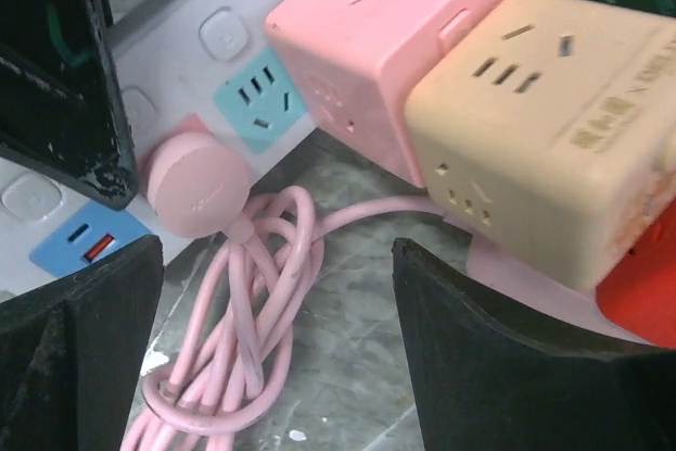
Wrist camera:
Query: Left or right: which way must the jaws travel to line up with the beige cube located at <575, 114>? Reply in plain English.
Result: The beige cube located at <575, 114>? right.
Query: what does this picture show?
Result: a close-up of a white power strip with colored sockets, a bundled pink cord and pink and beige cube-shaped outlet blocks on a grey marbled surface.
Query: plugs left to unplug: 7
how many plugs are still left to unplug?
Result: 7 plugs
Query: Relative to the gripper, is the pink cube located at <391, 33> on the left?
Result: No.
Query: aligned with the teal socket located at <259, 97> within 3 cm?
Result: Yes.
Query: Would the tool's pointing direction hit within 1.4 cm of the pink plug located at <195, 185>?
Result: No.
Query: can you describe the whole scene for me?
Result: a white power strip with teal and blue sockets runs across the upper left, with a round pink plug in it and its pink cord bundled up below. a pink cube and a beige cube with outlet slots sit at the upper right, near something red at the edge. dark gripper parts come in from the bottom and the upper left, over a grey marbled surface.
